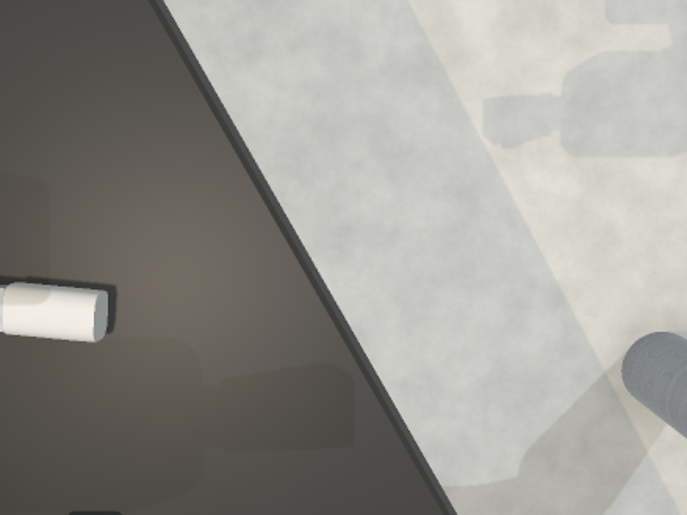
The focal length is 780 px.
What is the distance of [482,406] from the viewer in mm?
921

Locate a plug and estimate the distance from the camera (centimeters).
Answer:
(38,310), 26.7 centimeters

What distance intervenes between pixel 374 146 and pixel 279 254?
624 millimetres

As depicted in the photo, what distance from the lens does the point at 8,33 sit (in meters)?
0.27

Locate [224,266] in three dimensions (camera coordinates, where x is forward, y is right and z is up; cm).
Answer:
(28.1, -4.3, -0.3)

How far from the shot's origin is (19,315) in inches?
10.50

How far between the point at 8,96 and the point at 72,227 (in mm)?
50

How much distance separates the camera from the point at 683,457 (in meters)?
0.93

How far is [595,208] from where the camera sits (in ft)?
2.94

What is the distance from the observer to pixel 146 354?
0.934ft

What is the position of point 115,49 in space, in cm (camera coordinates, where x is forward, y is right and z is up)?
(27.3, -7.9, 7.2)

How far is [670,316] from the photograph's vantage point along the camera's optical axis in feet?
2.98

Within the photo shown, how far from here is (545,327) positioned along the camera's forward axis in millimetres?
911
